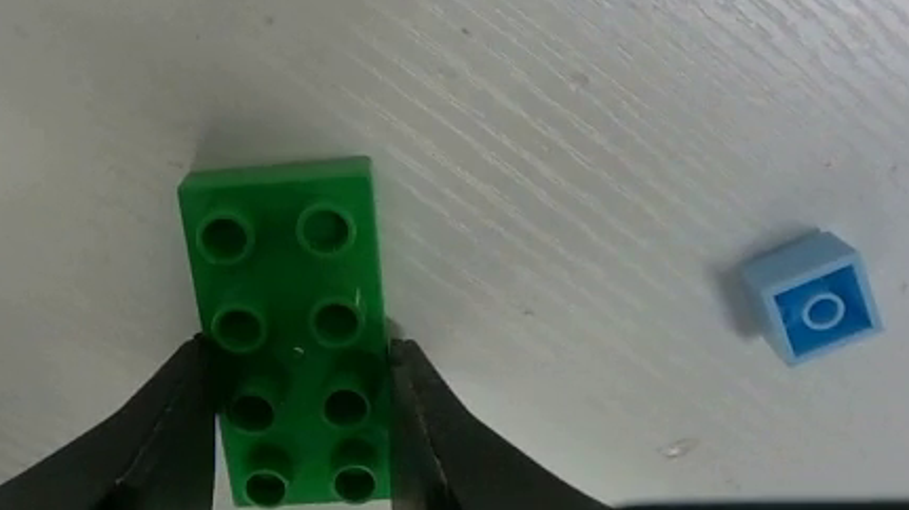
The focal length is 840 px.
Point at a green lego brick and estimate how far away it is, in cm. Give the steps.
Position in the image: (281, 239)
Edges: (217, 343), (387, 326)
Span in the image = √((387 − 217)² + (343 − 326)²) = 171 px
Physical span ≈ 2.8 cm
Depth = focal length × physical span / span in the image = 840 × 2.8 / 171 = 13.8 cm
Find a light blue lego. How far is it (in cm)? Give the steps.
Position in the image: (810, 296)
Edges: (790, 243), (834, 348)
Span in the image = √((834 − 790)² + (348 − 243)²) = 114 px
Physical span ≈ 1.9 cm
Depth = focal length × physical span / span in the image = 840 × 1.9 / 114 = 14.0 cm
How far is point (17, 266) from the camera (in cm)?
14.8
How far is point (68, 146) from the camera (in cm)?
13.9
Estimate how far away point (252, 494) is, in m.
0.147
